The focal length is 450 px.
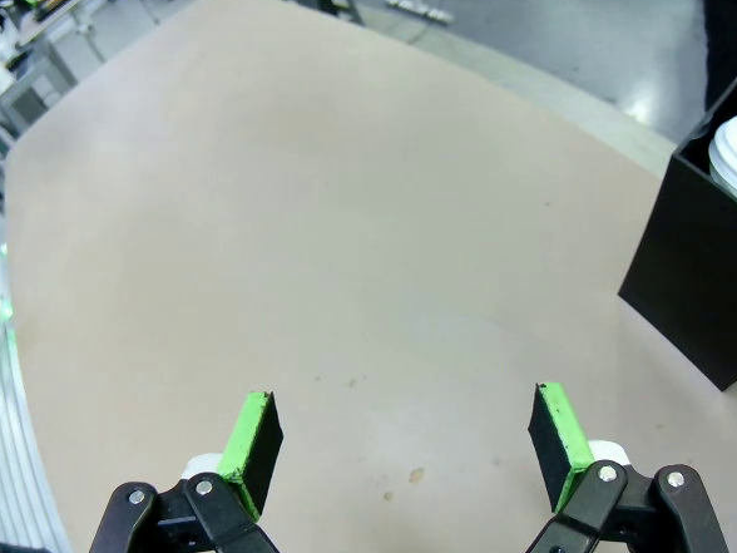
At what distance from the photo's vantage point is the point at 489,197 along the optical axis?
0.372 m

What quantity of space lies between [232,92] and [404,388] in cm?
45.6

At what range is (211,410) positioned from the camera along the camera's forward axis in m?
0.332

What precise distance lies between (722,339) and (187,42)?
2.826 feet

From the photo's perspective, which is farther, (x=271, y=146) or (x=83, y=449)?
(x=271, y=146)

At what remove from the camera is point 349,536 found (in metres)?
0.262

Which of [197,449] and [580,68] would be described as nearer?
[197,449]

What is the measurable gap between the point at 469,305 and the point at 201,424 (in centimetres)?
22.4

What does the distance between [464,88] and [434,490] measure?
388 millimetres

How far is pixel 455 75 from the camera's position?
0.466 meters

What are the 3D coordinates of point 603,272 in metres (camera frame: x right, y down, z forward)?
(0.176, -0.003, 0.312)

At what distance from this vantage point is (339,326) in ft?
1.126

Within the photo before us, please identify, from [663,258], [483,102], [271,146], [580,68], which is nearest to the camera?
[663,258]

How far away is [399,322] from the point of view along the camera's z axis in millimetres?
333

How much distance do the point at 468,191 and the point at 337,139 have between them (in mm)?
153

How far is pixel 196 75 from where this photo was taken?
0.617m

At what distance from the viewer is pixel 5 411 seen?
1.856 feet

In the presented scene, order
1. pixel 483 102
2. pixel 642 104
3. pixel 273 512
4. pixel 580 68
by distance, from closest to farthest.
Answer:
pixel 273 512 → pixel 483 102 → pixel 642 104 → pixel 580 68

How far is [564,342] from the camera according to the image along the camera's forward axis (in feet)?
0.965

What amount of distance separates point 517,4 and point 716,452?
2.430 m

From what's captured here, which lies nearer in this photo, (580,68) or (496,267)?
(496,267)

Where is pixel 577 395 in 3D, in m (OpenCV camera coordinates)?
(0.137, 0.078, 0.273)

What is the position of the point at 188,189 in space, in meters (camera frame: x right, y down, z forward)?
(-0.198, -0.095, 0.472)
